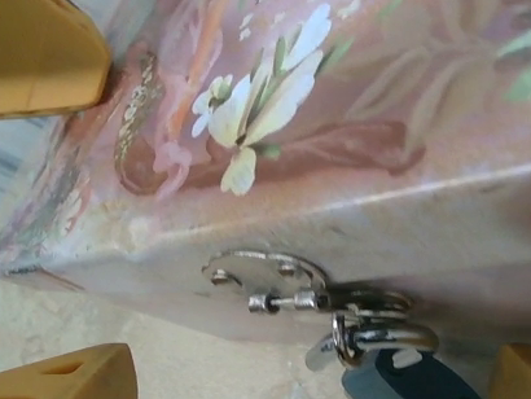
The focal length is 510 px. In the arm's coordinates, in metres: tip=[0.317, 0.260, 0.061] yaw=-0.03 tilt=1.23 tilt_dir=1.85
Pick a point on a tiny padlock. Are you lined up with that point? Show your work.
Tiny padlock: at (418, 395)
Spot straight below the gripper: (371, 388)
Offset right in the image ≈ 0.007 m
Offset up in the image ≈ -0.001 m
Image right, in the arm's axes = (cos(yaw), sin(yaw)) = (cos(-0.03), sin(-0.03)) = (1.000, -0.030)
Image up, in the arm's axes = (-sin(yaw), cos(yaw)) = (0.030, 1.000)
Move = offset right × image right + offset up × image up = 0.007 × (1.000, -0.030) + (-0.001) × (0.030, 1.000) = (0.007, -0.001) m
Target = tip + move = (0.317, 0.260) + (0.007, -0.001) = (0.324, 0.259) m
Length of the move = √(0.007² + (-0.001)²) = 0.007 m
Lined up (within 0.02 m)? 0.007 < 0.02, so yes
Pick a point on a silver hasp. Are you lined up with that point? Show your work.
Silver hasp: at (271, 276)
Spot straight below the gripper: (371, 388)
Offset right in the image ≈ 0.013 m (measured in the arm's xy plane; from this camera angle, the point appears left of the landing spot)
Offset up in the image ≈ 0.005 m
Image right, in the arm's axes = (cos(yaw), sin(yaw)) = (cos(-0.03), sin(-0.03)) = (1.000, -0.030)
Image up, in the arm's axes = (-sin(yaw), cos(yaw)) = (0.030, 1.000)
Move = offset right × image right + offset up × image up = 0.013 × (1.000, -0.030) + 0.005 × (0.030, 1.000) = (0.013, 0.005) m
Target = tip + move = (0.317, 0.260) + (0.013, 0.005) = (0.330, 0.265) m
Length of the move = √(0.013² + 0.005²) = 0.014 m
Lined up (within 0.02 m)? 0.014 < 0.02, so yes
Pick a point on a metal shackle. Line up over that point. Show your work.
Metal shackle: at (384, 332)
Spot straight below the gripper: (371, 388)
Offset right in the image ≈ 0.019 m
Offset up in the image ≈ 0.002 m
Image right, in the arm's axes = (cos(yaw), sin(yaw)) = (cos(-0.03), sin(-0.03)) = (1.000, -0.030)
Image up, in the arm's axes = (-sin(yaw), cos(yaw)) = (0.030, 1.000)
Move = offset right × image right + offset up × image up = 0.019 × (1.000, -0.030) + 0.002 × (0.030, 1.000) = (0.019, 0.001) m
Target = tip + move = (0.317, 0.260) + (0.019, 0.001) = (0.336, 0.261) m
Length of the move = √(0.019² + 0.001²) = 0.019 m
Lined up before moving (within 0.02 m)? 0.019 < 0.02, so yes
